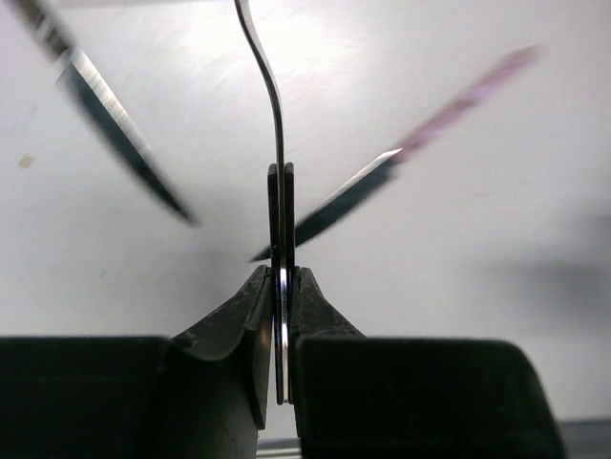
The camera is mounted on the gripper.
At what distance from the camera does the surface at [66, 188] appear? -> It's roughly 225 millimeters from the lens.
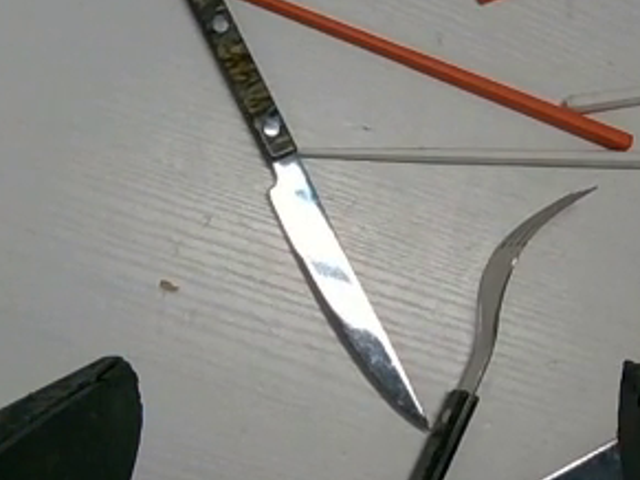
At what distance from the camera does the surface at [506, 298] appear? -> It's roughly 349 millimeters from the lens.
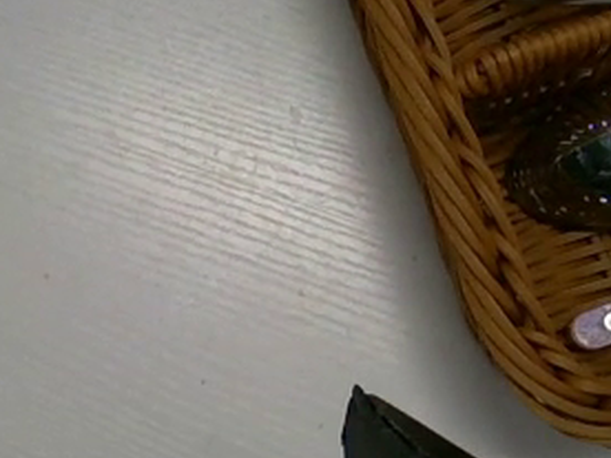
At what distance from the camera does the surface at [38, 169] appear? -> It's roughly 297 millimeters from the lens.
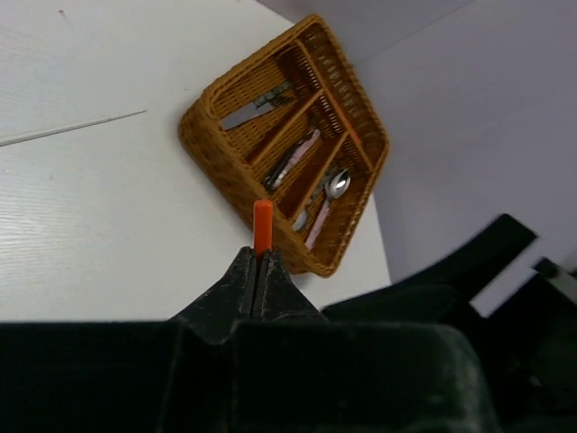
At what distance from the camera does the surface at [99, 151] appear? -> It's roughly 379 millimeters from the lens.
